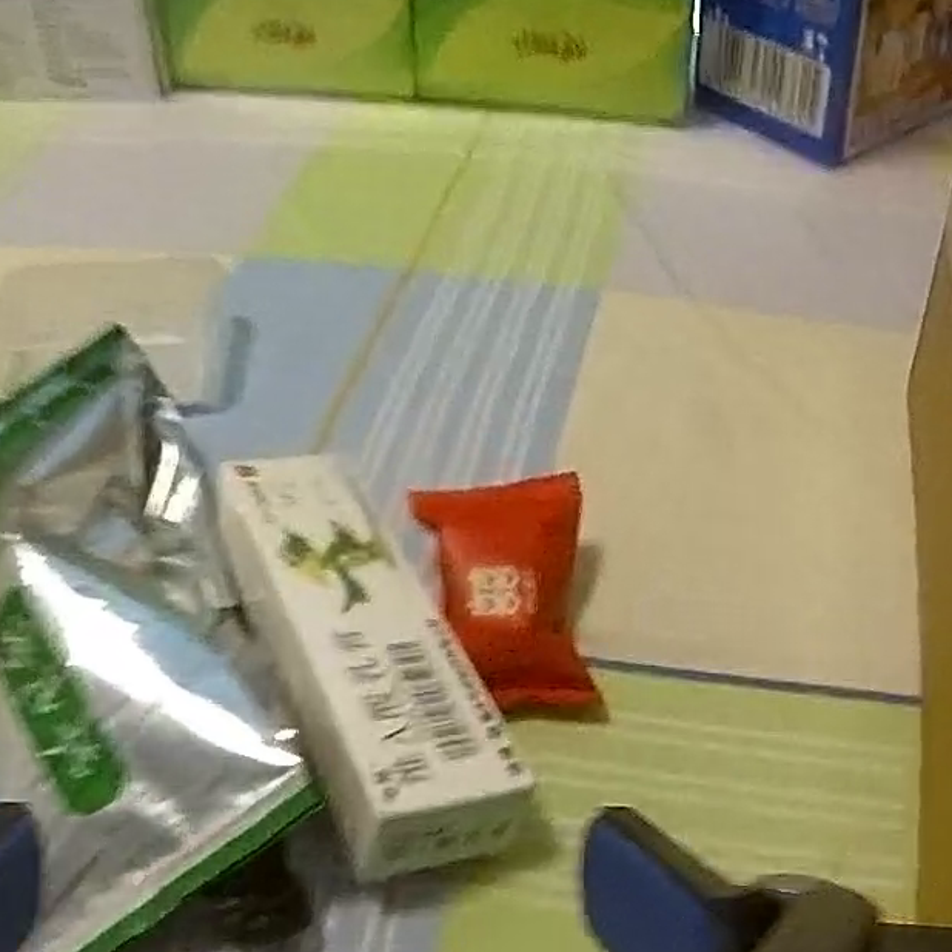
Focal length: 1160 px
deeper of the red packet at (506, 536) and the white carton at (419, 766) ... red packet
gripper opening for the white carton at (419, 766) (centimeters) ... 4.2
